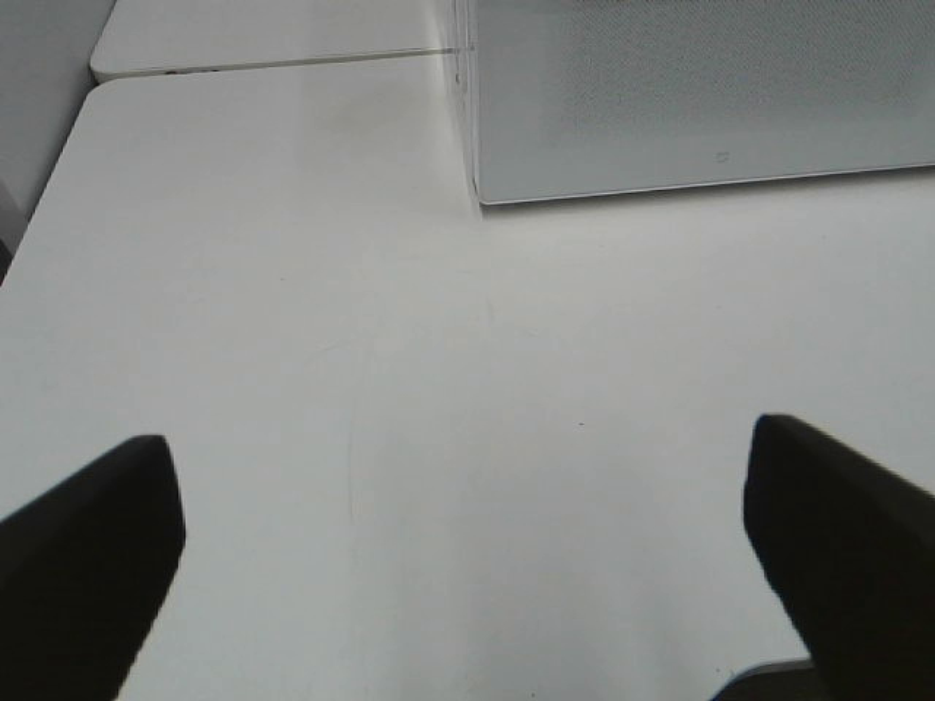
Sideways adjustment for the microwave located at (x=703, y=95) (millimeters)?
right by 163 mm
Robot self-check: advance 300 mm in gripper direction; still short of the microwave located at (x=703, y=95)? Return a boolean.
true
